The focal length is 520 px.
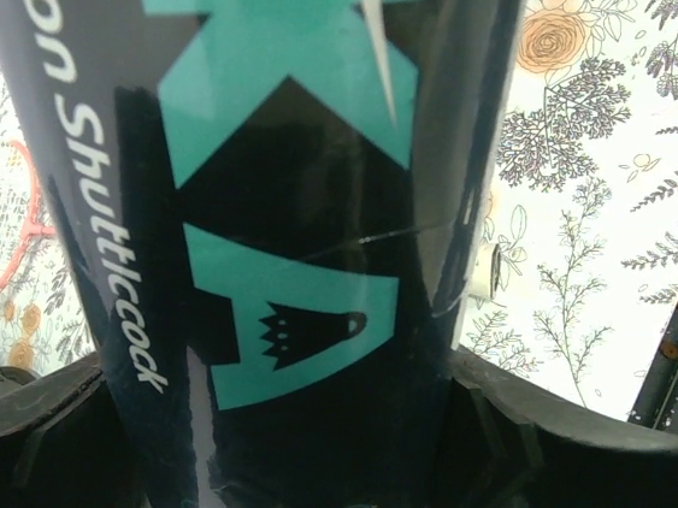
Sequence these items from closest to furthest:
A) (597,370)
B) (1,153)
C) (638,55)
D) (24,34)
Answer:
(24,34) → (597,370) → (638,55) → (1,153)

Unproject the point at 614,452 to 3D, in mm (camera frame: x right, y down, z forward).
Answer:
(27, 20, 53)

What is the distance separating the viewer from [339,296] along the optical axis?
0.214 feet

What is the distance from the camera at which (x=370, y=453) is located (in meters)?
0.081

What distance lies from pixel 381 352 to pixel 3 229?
1.874ft

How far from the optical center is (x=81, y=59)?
0.052m

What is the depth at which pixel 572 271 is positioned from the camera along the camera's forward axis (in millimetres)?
288

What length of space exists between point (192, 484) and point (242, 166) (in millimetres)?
54

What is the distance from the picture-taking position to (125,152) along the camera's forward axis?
55 millimetres

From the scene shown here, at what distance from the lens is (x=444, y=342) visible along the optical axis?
0.274 ft

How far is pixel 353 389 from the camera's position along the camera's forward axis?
0.073 m

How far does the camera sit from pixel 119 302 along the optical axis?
6.7cm

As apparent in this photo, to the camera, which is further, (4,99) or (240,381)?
(4,99)

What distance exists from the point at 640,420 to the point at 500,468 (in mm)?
227

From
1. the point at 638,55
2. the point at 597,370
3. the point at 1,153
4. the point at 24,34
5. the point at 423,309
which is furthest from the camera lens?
the point at 1,153

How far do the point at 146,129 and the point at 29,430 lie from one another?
45 millimetres

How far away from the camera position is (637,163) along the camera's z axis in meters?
0.285

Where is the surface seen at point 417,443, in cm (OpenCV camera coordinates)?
(1.3, 3.3, 9.0)

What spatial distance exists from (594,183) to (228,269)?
0.915 feet

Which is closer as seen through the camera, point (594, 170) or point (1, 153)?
point (594, 170)

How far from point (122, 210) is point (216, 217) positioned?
12 millimetres

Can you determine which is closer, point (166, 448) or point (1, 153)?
point (166, 448)

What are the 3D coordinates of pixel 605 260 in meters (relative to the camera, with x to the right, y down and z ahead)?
(0.139, 0.004, 0.283)
